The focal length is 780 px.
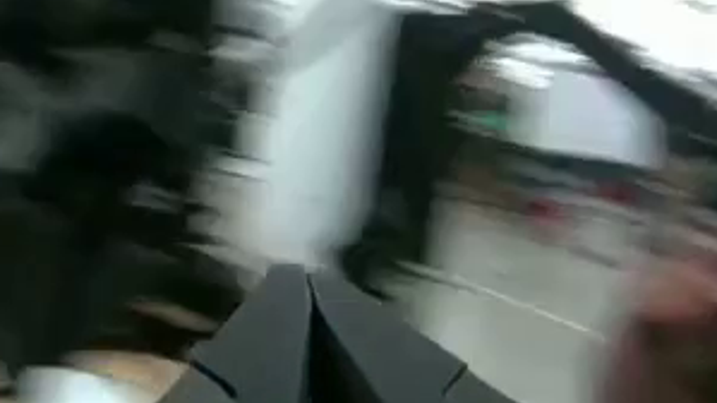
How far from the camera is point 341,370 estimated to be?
83 mm

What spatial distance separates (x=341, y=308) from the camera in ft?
0.30

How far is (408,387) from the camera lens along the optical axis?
0.240ft

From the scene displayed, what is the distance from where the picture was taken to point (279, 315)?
89 millimetres

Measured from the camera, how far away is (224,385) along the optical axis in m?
0.07

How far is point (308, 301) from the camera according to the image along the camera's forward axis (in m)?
0.09
